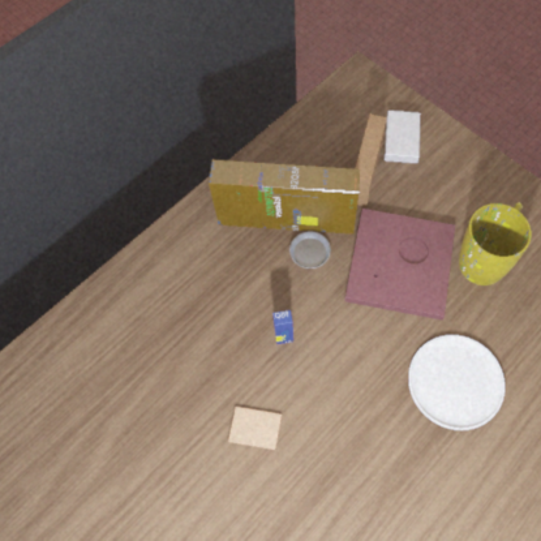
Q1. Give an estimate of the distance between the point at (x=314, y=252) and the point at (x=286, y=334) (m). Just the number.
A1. 0.16

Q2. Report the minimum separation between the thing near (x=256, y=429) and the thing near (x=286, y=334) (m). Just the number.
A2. 0.10

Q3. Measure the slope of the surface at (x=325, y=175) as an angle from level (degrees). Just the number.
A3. 0

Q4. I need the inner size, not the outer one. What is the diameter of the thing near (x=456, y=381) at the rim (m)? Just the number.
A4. 0.13

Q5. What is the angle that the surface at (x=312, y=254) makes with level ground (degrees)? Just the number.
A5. 0

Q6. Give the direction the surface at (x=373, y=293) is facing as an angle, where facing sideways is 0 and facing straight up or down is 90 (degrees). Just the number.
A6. 90

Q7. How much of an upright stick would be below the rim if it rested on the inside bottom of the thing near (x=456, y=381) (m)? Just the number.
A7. 0.01

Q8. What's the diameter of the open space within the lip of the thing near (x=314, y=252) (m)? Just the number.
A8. 0.06

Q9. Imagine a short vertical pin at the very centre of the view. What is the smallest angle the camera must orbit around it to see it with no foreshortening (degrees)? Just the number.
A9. 66

